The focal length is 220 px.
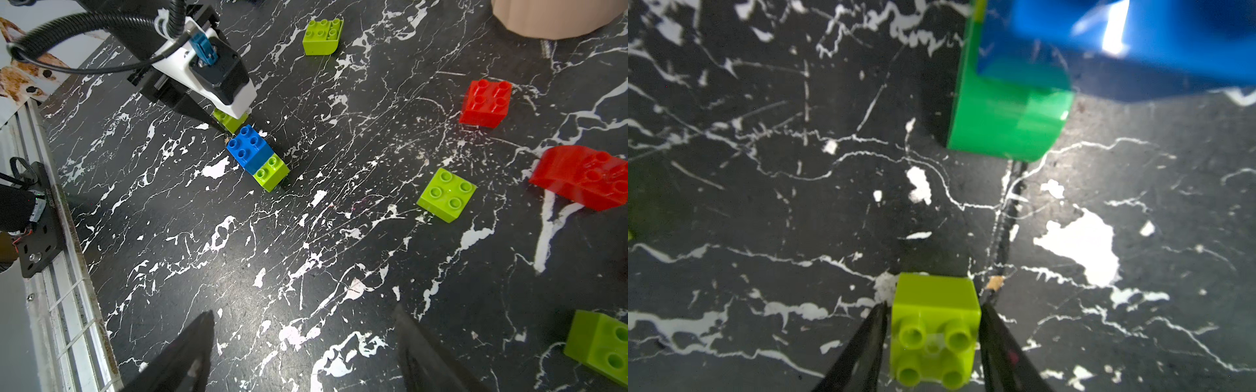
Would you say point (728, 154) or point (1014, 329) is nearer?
point (728, 154)

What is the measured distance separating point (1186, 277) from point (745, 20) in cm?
19.6

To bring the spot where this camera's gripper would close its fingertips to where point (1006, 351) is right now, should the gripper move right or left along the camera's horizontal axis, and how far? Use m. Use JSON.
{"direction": "right", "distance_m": 0.023}

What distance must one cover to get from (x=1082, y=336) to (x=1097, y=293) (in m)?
0.022

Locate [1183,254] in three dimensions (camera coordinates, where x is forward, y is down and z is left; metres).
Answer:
(0.094, 0.025, -0.107)

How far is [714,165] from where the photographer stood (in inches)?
3.29

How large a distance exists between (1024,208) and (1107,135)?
0.127 feet

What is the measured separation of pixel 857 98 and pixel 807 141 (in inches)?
0.96

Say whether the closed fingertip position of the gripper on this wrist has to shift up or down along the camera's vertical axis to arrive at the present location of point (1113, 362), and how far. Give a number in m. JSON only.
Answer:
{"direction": "down", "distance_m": 0.028}

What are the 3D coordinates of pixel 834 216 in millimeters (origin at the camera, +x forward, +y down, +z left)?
(89, 9, 40)

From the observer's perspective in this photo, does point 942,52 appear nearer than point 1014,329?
Yes

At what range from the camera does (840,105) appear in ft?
0.258

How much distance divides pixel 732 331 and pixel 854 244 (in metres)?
0.074

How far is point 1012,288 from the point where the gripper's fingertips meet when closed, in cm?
3.6

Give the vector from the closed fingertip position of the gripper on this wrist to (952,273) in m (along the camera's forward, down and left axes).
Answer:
(0.000, -0.017, -0.008)

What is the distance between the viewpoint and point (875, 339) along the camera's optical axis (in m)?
0.074

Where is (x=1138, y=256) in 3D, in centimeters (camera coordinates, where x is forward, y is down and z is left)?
(9.4, 2.6, -8.8)

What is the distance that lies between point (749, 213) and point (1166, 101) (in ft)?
0.535

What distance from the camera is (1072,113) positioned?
0.262ft

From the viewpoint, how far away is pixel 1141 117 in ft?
0.263

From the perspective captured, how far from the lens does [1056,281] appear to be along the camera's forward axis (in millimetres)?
96

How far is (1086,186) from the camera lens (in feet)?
0.283

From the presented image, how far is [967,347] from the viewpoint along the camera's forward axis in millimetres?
77

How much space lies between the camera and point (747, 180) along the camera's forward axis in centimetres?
8.5

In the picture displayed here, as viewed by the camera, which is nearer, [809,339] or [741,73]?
[741,73]
